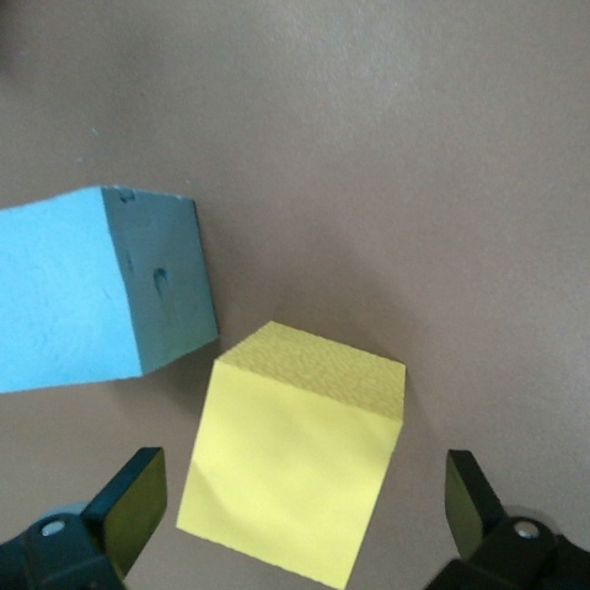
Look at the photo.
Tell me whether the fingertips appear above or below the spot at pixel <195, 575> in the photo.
above
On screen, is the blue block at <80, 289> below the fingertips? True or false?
false
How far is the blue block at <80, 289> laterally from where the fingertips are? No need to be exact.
left 3 inches
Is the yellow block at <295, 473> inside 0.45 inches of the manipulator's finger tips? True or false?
false
